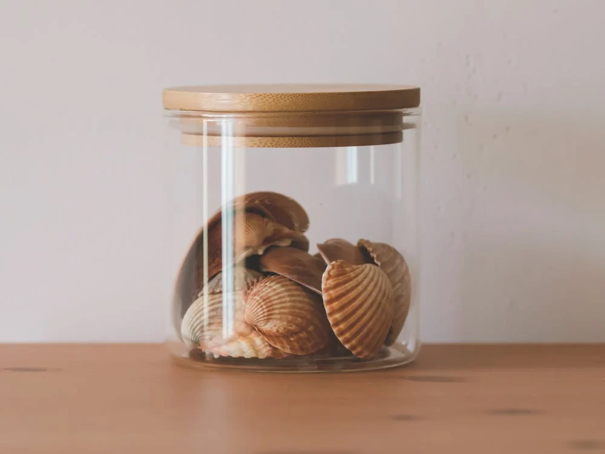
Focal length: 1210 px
camera to the glass jar seen at column 296, row 227 distance pls
Report lengths in millimeters. 495 millimeters, roughly.
camera to the wooden lid seen at column 291, row 98 distance pls
Report lengths in millimeters. 455 millimeters, roughly.
camera to the ridged seashell seen at column 396, row 281 distance pls
Report lengths in millimeters. 482 millimeters, roughly.
